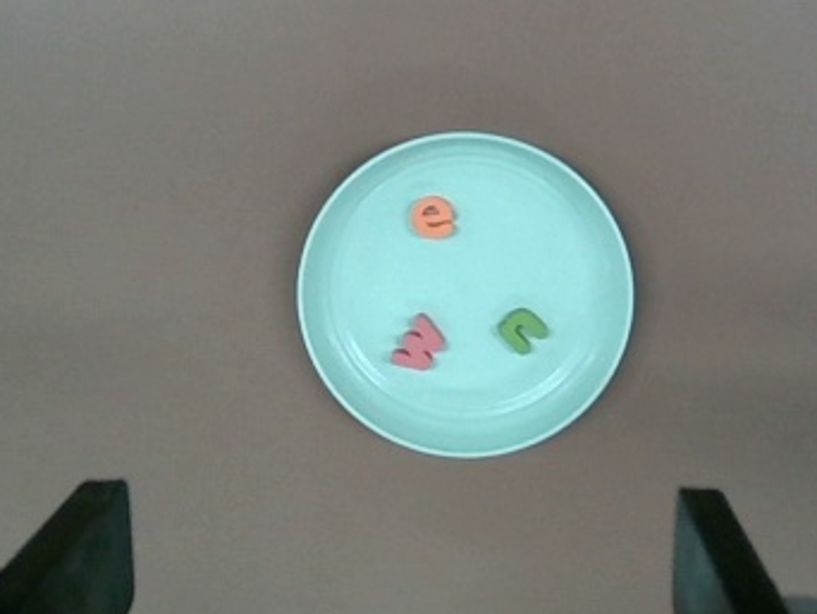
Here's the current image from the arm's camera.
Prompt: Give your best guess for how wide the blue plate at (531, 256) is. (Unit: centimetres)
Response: 19.7 cm

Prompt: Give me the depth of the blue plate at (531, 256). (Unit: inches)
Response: 22.1 in

